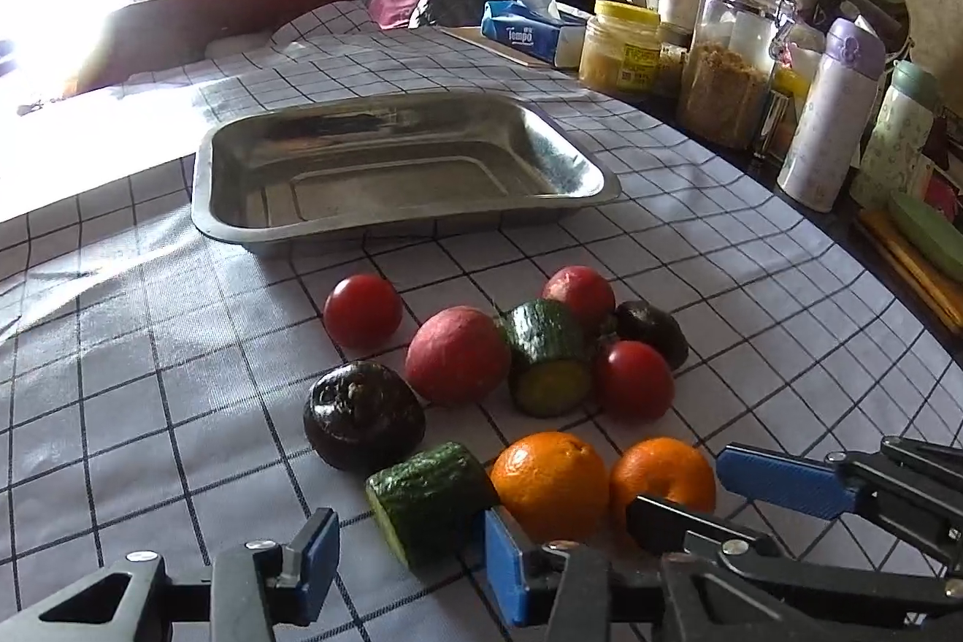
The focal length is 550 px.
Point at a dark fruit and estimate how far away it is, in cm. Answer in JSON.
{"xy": [362, 413], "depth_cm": 18.9}
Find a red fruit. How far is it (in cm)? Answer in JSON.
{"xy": [455, 353], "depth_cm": 19.7}
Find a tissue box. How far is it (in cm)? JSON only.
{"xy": [523, 30], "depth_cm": 57.1}
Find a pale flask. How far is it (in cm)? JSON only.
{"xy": [825, 120], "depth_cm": 33.4}
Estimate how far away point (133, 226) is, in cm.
31.3
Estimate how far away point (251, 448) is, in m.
0.208
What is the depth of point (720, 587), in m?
0.080
